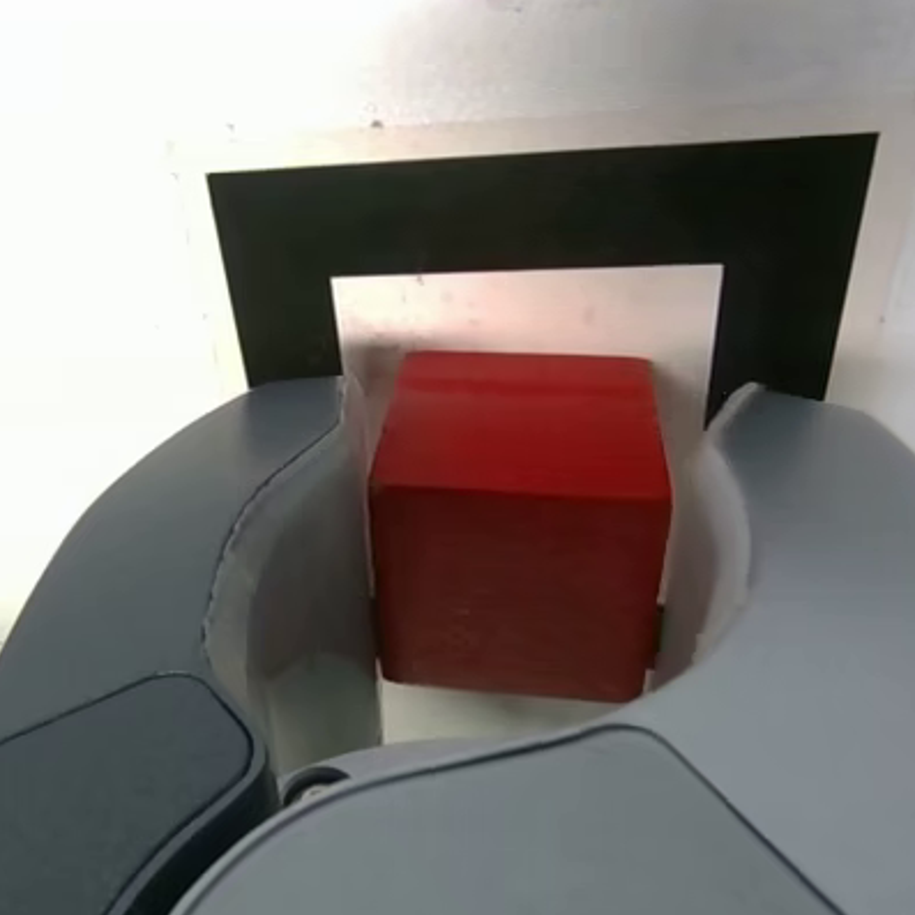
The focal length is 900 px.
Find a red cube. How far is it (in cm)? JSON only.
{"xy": [519, 489], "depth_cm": 11.7}
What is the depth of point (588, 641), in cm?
12.5
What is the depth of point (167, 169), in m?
0.143
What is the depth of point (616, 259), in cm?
13.8
